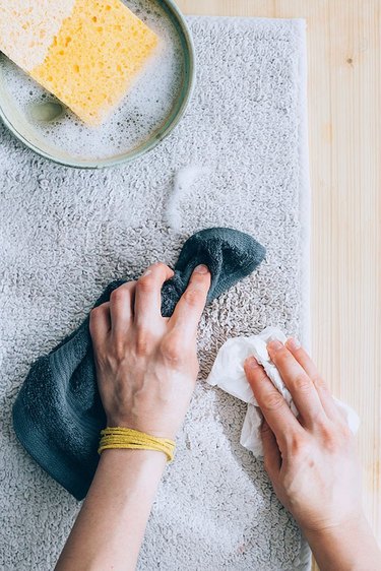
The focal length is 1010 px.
Q: So how far is the yellow bracelet located at column 135, row 441 from the dark teal cloth located at column 72, row 372 in cm? Leave out the unit.
A: 8.2
Q: How wide does the hand have to open to take the white paper towel in cm? Leave out the unit.
A: 10.1
Q: From the image, estimate how long the yellow bracelet located at column 135, row 441 really is. Answer in cm. Leave out the unit.
A: 6.2
